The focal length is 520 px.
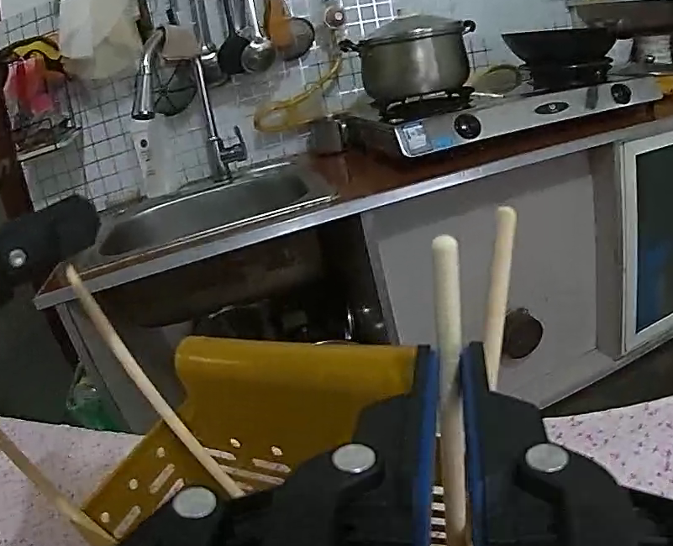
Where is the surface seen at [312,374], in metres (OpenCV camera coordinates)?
(-0.009, 0.036, 0.182)

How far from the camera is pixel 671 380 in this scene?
119.4cm

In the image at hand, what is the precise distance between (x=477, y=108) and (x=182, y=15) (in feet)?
2.615

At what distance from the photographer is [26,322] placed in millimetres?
1452

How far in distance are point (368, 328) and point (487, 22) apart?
1.006 m

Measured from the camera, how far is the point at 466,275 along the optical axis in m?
1.077

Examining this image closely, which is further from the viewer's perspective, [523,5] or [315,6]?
[523,5]

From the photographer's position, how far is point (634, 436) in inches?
11.23

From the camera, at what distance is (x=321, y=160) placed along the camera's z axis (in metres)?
1.261

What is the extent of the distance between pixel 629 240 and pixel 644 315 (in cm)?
26.6

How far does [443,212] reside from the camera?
1.005 meters

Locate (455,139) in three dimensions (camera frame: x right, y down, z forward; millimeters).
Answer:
(228, -258, 961)

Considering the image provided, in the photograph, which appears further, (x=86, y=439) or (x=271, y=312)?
(x=271, y=312)

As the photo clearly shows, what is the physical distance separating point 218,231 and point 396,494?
2.779 feet

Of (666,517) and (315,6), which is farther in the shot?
(315,6)

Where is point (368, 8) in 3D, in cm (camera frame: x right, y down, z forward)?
(6.5, -73.4, 131.5)

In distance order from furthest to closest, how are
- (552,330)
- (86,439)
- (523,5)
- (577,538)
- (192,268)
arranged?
(523,5)
(552,330)
(192,268)
(86,439)
(577,538)

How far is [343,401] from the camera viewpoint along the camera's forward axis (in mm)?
178

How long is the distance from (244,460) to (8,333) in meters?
1.621

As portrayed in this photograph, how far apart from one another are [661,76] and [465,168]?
785 millimetres

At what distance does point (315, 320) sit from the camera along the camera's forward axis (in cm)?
135.1

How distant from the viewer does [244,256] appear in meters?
0.969

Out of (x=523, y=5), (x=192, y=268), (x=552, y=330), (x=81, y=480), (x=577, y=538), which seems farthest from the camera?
(x=523, y=5)
